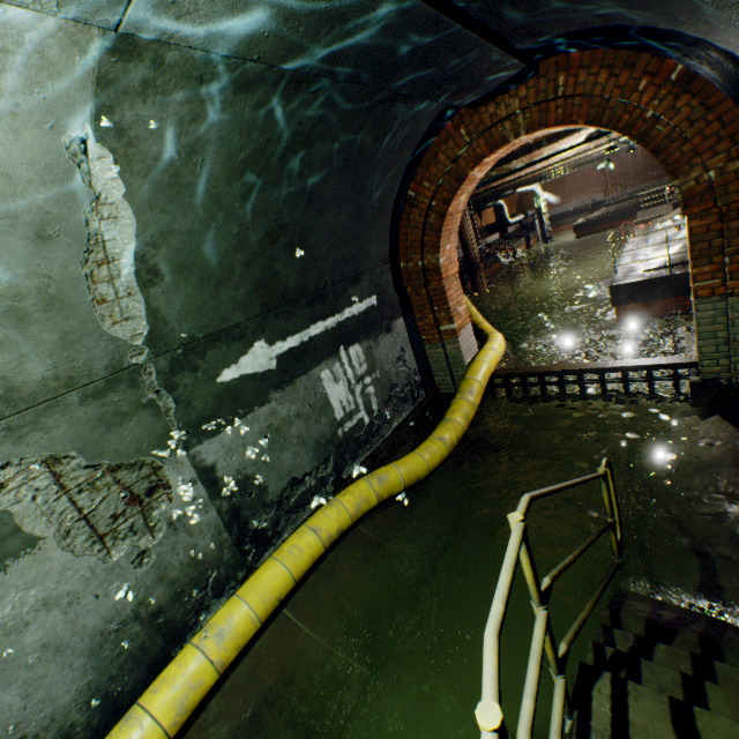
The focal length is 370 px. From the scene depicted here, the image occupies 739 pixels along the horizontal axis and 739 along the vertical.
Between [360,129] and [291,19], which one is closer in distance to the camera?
[291,19]

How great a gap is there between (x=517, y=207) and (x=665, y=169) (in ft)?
148

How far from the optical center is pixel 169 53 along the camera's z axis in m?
2.05

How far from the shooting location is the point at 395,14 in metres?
2.29

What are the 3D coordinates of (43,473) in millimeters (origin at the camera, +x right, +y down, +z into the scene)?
(-2409, 772, 2729)

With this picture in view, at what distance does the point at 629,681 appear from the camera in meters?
1.93

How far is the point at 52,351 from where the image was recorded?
8.84 feet

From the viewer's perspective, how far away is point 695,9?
2221 millimetres

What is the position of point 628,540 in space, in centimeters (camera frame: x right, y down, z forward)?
(251, 166, 358)

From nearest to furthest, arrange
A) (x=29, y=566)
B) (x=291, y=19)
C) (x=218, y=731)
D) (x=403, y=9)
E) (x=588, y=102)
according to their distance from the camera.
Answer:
(x=291, y=19)
(x=403, y=9)
(x=29, y=566)
(x=218, y=731)
(x=588, y=102)

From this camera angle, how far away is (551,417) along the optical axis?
6.22m

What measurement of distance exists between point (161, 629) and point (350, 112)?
508 cm

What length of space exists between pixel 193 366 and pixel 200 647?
2486 mm

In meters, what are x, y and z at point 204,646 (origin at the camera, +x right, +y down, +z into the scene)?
(-1.43, 2.40, 3.20)

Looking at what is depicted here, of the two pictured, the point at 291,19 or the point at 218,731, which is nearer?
the point at 291,19

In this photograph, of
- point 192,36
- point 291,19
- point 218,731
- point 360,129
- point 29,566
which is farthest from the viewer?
point 360,129

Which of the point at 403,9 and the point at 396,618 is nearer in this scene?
the point at 403,9

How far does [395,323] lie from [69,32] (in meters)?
5.08

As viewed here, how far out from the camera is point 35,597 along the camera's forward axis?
103 inches

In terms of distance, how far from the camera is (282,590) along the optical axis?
3.76 meters

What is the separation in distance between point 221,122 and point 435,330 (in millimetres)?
4704

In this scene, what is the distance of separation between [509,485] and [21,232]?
546 cm

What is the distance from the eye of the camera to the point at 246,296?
13.1 feet
